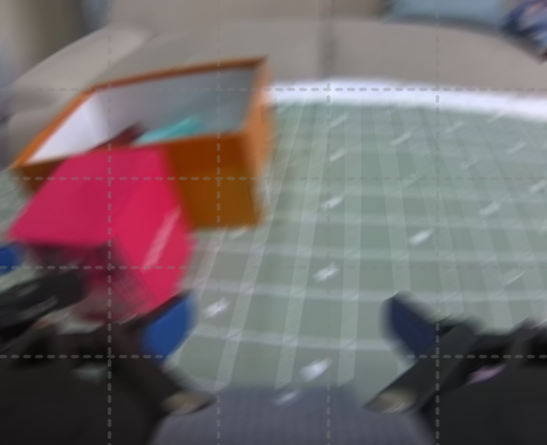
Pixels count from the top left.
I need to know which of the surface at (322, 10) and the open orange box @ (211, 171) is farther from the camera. the surface at (322, 10)
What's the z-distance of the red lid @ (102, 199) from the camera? ~245 mm
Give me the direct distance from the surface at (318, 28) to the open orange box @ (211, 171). ~852 mm
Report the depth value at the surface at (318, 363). ~254 mm
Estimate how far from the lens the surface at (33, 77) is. ~861 mm
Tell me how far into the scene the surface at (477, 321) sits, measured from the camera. ~257 mm
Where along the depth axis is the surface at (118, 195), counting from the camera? ~246 mm
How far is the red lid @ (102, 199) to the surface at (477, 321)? ~317 mm
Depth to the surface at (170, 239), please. ~307 mm
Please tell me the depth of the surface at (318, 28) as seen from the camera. ~953 mm
